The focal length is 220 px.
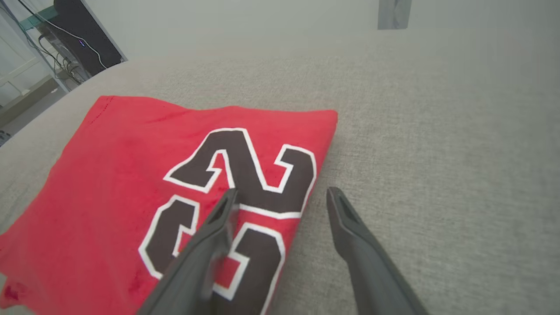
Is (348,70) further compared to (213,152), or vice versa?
(348,70)

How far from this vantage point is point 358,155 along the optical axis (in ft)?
0.457

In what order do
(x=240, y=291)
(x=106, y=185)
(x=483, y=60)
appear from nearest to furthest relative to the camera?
(x=240, y=291) < (x=106, y=185) < (x=483, y=60)

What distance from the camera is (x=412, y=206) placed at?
0.112m

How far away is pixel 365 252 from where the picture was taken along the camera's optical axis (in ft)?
0.231

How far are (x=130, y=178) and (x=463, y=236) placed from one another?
0.183m

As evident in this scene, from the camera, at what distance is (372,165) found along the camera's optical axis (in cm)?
13.2

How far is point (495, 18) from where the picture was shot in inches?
16.26

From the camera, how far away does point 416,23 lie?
1.591 feet

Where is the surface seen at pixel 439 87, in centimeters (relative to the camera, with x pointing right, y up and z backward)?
(12.5, 6.6, -16.4)

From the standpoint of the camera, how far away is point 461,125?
13.6cm

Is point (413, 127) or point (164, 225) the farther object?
point (413, 127)

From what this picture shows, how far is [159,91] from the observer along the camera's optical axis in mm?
292

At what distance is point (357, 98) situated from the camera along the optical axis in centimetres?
17.6

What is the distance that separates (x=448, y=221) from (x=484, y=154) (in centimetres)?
5.2

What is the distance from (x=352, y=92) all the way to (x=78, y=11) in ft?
4.639

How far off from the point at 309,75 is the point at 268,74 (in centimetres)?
5.0

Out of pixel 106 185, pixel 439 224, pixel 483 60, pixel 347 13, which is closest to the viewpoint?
pixel 439 224

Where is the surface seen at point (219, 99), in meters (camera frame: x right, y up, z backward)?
(-0.063, 0.079, -0.232)

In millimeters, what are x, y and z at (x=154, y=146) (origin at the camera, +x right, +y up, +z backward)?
(-80, 18, -139)

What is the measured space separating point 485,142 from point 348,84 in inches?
4.32

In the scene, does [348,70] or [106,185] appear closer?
[106,185]

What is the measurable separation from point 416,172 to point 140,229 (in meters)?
0.155
